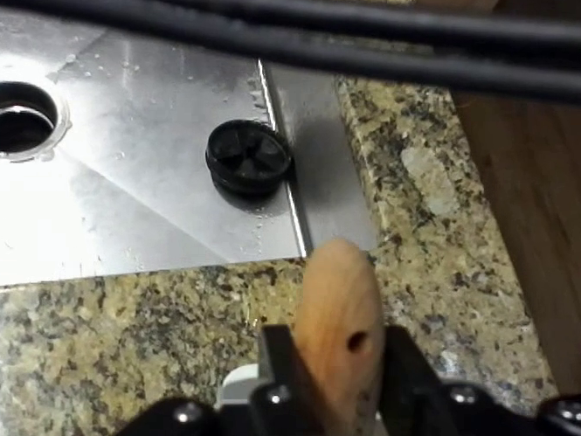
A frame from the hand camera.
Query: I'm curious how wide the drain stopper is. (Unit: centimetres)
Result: 8.6
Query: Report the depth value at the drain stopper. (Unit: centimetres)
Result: 63.2
